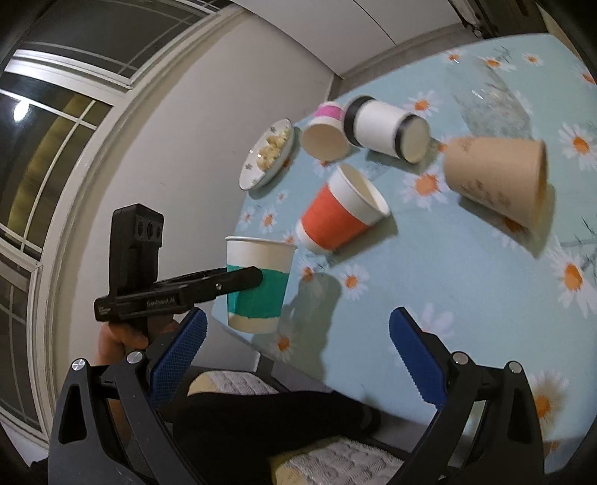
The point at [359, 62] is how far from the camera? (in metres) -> That's 1.116 metres.
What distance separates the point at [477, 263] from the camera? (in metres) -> Its depth is about 0.146 metres.
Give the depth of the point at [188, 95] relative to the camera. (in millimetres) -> I'd estimate 709 millimetres.
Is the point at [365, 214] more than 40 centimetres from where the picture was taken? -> no
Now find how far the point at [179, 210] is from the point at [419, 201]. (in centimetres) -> Around 73.9 centimetres.
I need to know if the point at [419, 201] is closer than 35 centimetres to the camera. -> yes
